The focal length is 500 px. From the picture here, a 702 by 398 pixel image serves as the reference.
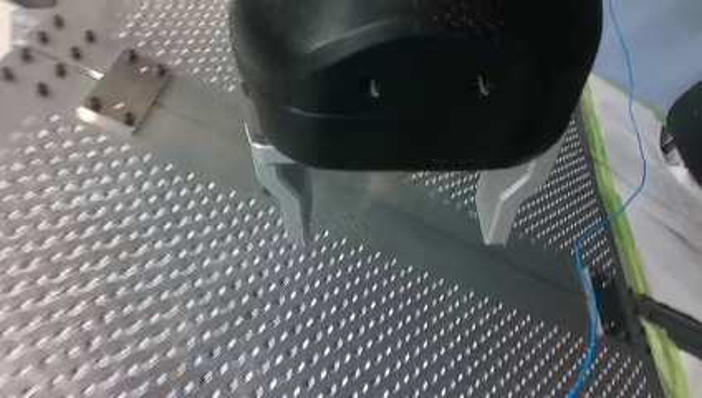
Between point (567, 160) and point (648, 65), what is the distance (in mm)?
720

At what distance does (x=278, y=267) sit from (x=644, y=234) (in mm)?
668

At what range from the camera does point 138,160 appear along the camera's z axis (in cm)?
44.5

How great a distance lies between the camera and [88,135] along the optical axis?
0.44m

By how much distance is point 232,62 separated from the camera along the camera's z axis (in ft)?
1.91

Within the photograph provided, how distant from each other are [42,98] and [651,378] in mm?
728

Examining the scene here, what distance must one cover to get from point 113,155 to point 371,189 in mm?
265

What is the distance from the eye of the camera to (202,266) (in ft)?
1.37

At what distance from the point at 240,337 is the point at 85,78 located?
283 mm

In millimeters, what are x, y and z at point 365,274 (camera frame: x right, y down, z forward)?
(8, 59, 496)

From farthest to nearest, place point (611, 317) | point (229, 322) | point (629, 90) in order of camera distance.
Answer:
point (629, 90), point (611, 317), point (229, 322)

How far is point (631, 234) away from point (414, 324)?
504 mm

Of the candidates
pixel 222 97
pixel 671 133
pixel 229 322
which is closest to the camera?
pixel 229 322

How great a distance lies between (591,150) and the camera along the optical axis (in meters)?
0.92

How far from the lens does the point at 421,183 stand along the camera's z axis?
0.62 meters

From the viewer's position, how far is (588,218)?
2.534 feet

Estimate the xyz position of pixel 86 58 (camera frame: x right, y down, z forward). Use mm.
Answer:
(-257, -148, 481)

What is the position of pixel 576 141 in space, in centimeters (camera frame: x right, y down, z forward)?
(39.6, -13.1, 90.8)

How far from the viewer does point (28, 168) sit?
1.290ft

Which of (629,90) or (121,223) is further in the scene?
(629,90)

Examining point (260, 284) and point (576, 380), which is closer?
point (260, 284)

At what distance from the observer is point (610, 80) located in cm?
131.6

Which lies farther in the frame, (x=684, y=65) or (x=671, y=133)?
(x=684, y=65)
